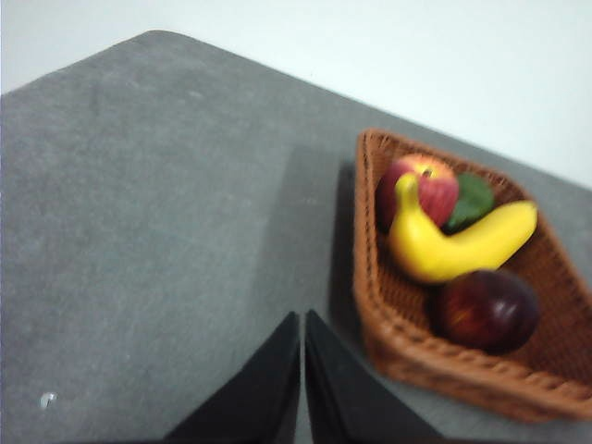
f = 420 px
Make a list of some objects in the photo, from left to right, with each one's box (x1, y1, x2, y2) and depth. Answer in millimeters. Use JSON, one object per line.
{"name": "brown wicker basket", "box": [354, 129, 592, 422], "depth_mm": 226}
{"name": "red apple", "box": [376, 154, 459, 233], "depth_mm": 356}
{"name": "yellow banana", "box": [388, 173, 537, 284], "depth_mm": 309}
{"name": "dark purple fruit", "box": [430, 270, 539, 353], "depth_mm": 273}
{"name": "green fruit", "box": [442, 173, 494, 234], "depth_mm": 399}

